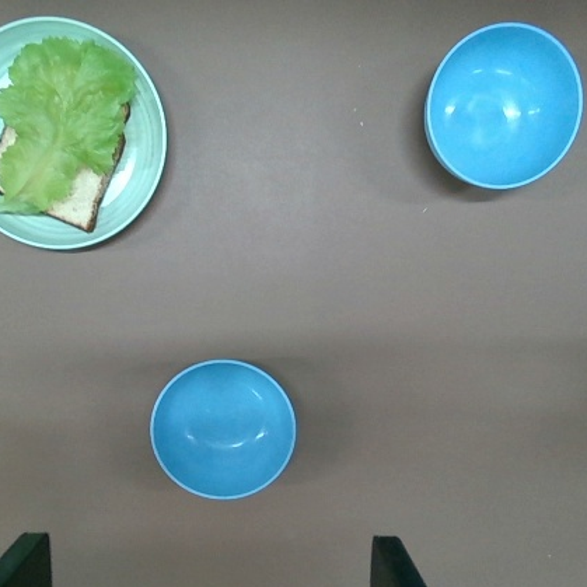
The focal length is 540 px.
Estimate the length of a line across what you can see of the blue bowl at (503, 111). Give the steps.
Real size ~ 12.9 cm
Edges: (426, 105), (582, 105)
Size in the image = 582 - 426 = 156 px
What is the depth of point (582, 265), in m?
0.532
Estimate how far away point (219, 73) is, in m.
0.499
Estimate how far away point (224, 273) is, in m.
0.529
